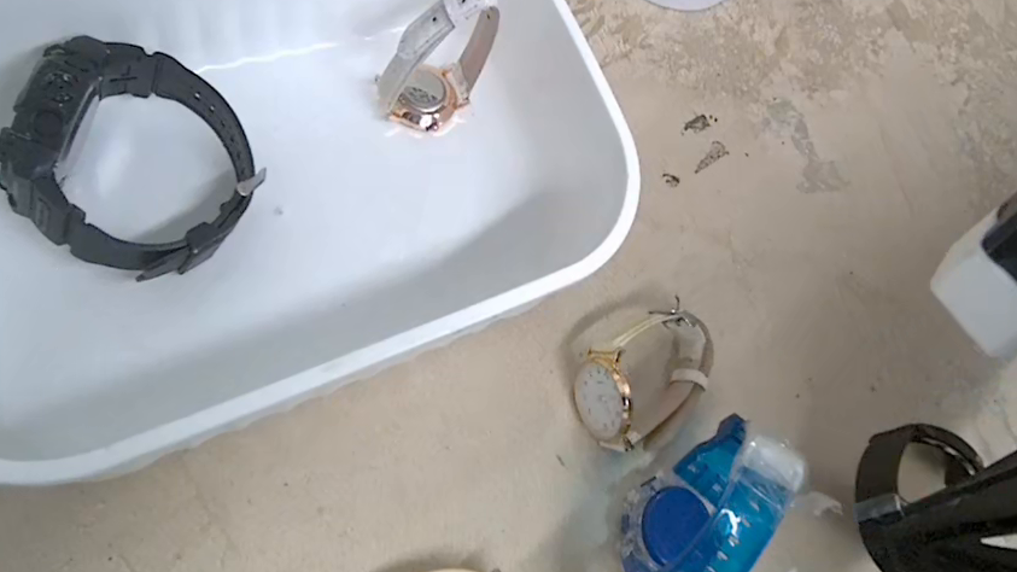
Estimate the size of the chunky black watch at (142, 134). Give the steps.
Physical size ≈ 7.5 cm
Edges: (73, 254), (183, 65)
Apparent size = sqrt((183 - 73)^2 + (254 - 65)^2) = 219 px
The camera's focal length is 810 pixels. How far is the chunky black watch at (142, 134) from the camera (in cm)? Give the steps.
Depth = focal length * physical size / apparent size = 810 * 7.5 / 219 = 27.7 cm
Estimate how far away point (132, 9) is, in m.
0.293
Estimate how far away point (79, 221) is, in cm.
27.0
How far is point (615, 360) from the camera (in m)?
0.313
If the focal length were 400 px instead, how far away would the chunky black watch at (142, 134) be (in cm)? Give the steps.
Depth = focal length * physical size / apparent size = 400 * 7.5 / 219 = 13.7 cm
